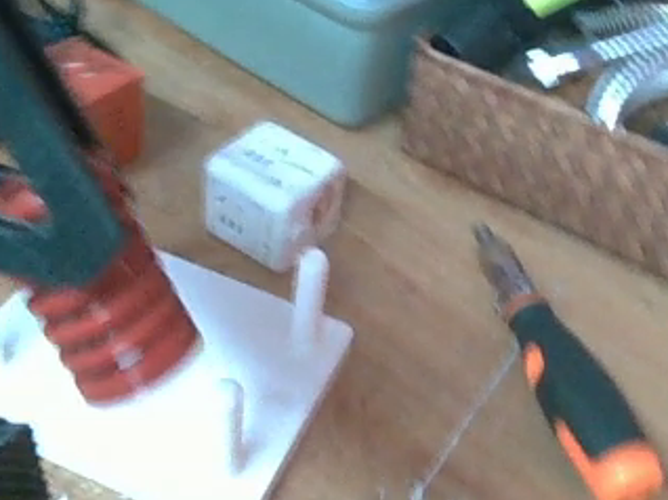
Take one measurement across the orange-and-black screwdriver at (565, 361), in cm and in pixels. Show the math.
Actual span ≈ 3.2 cm
Endpoints: (530, 381), (587, 350)
Span in pixels = √((587 − 530)² + (381 − 350)²) = 65 px
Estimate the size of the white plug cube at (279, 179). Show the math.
Actual span ≈ 7.0 cm
Endpoints: (239, 248), (303, 139)
Span in pixels = √((303 − 239)² + (248 − 139)²) = 126 px
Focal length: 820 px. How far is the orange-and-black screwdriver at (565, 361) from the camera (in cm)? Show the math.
Distance from the camera = focal length × actual span / span in pixels = 820 × 3.2 / 65 = 40.4 cm
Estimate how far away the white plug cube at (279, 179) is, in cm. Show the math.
Distance from the camera = focal length × actual span / span in pixels = 820 × 7.0 / 126 = 45.6 cm
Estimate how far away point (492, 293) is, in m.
0.475
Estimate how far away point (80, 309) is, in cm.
16.4
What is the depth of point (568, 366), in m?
0.399
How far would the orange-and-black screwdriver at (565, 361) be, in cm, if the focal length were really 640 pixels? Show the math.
Distance from the camera = focal length × actual span / span in pixels = 640 × 3.2 / 65 = 31.5 cm
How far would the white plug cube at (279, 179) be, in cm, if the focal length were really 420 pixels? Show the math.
Distance from the camera = focal length × actual span / span in pixels = 420 × 7.0 / 126 = 23.3 cm
